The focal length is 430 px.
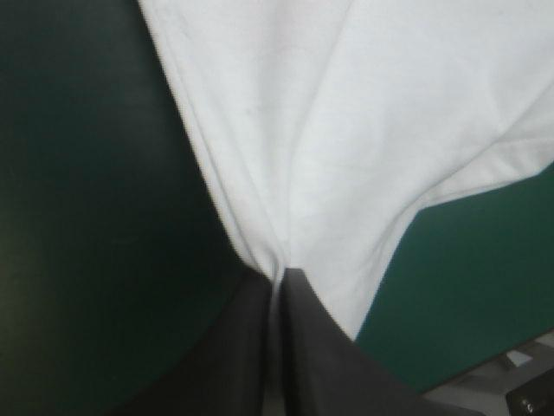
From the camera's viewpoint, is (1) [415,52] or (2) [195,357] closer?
(2) [195,357]

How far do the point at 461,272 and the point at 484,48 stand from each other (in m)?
0.11

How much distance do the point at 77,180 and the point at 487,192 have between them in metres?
0.20

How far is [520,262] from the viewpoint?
230mm

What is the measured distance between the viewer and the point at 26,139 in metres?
0.17

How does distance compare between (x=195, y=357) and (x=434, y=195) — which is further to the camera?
(x=434, y=195)

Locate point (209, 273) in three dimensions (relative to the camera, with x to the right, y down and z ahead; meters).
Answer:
(-0.029, 0.039, 0.191)

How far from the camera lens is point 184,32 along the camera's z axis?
0.555ft

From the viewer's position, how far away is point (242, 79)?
17.4 centimetres

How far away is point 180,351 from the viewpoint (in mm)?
190

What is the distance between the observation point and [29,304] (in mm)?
175

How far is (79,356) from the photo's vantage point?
180 millimetres

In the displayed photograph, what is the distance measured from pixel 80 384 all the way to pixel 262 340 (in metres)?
0.13

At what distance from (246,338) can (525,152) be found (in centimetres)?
19.5

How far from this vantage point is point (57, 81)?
17.6 centimetres

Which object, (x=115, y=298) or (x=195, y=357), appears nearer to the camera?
(x=195, y=357)

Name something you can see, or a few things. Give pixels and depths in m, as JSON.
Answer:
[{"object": "T-shirt", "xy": [346, 147], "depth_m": 0.185}]

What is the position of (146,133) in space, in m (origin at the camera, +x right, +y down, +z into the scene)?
(-0.054, -0.023, 0.184)
